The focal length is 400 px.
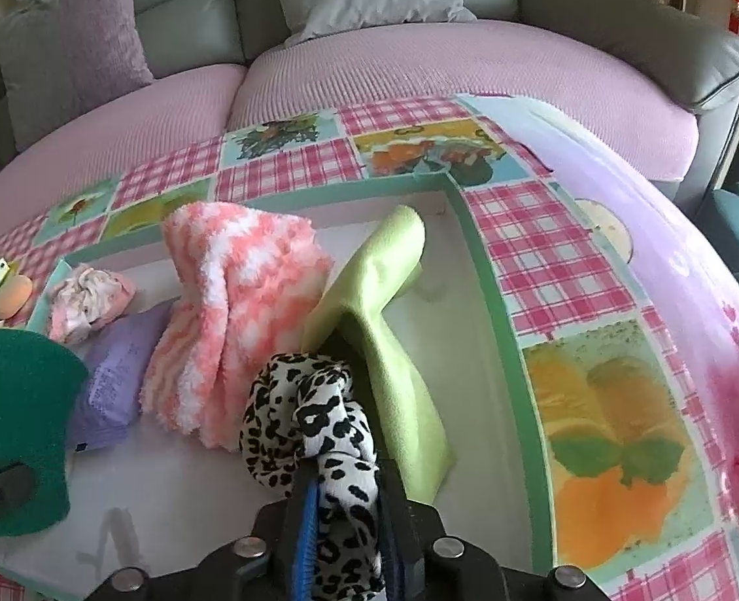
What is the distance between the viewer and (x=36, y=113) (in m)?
0.631

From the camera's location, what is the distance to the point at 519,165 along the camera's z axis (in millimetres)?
283

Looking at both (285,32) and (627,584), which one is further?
(285,32)

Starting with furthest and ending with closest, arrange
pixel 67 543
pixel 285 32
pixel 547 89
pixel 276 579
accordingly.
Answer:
pixel 285 32, pixel 547 89, pixel 67 543, pixel 276 579

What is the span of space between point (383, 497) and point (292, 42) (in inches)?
33.87

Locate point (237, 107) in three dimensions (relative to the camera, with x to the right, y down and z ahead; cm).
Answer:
(-19.3, -30.2, 54.3)

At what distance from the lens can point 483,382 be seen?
6.64 inches

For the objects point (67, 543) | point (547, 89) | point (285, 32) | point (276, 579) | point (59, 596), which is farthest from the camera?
point (285, 32)

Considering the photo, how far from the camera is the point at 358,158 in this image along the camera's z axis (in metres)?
0.319

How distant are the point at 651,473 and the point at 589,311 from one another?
88mm

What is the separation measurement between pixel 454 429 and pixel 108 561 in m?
0.175

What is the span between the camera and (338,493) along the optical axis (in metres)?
0.096

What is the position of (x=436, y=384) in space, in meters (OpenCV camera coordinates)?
(0.030, 0.036, 0.173)

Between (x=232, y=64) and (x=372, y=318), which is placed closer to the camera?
(x=372, y=318)

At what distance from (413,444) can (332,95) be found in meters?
0.457

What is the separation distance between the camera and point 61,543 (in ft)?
0.441

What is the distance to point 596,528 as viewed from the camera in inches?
4.95

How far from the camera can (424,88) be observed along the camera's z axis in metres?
0.447

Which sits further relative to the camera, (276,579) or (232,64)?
(232,64)

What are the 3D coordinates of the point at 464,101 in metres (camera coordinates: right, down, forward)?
(0.102, -0.215, 0.386)

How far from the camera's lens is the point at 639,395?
157 mm

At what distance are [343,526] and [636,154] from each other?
68.4 cm

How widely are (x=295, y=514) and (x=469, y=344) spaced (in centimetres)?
12.2
